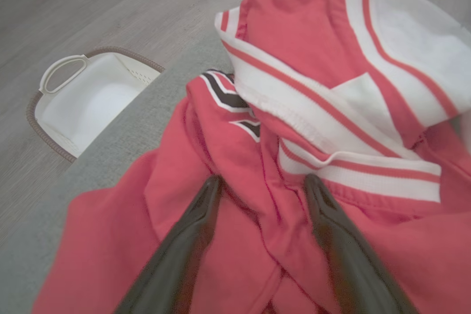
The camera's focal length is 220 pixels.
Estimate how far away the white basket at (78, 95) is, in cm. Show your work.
Actual size ≈ 22.0 cm
Endpoints: (44, 131), (120, 54)
Size in the image = √((120 − 44)² + (131 − 54)²) = 108 px
Depth = focal length × actual size / size in the image = 220 × 22.0 / 108 = 44.8 cm
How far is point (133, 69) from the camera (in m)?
0.459
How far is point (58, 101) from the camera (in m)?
0.446
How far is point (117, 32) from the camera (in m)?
0.730
